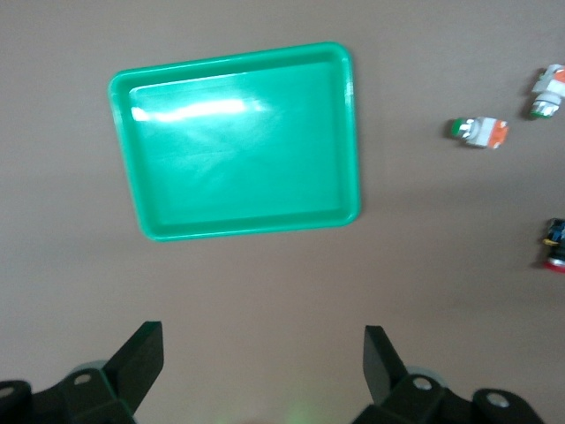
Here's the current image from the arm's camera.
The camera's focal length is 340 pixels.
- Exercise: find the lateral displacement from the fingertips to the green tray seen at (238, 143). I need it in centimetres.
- Should be 6 centimetres left.
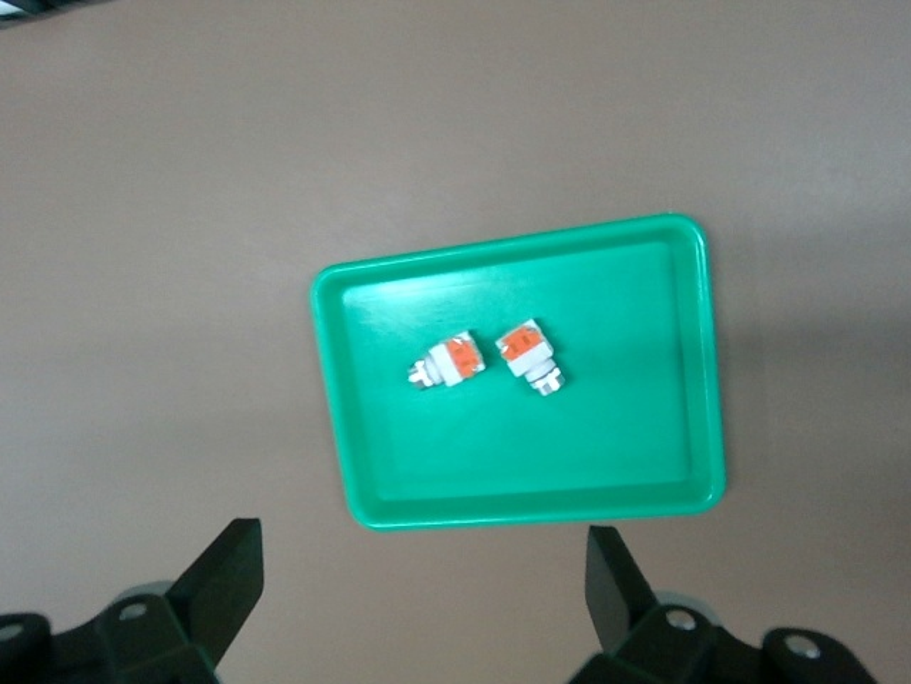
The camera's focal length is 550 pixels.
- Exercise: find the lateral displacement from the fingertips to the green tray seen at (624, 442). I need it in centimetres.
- Should be 16 centimetres right.
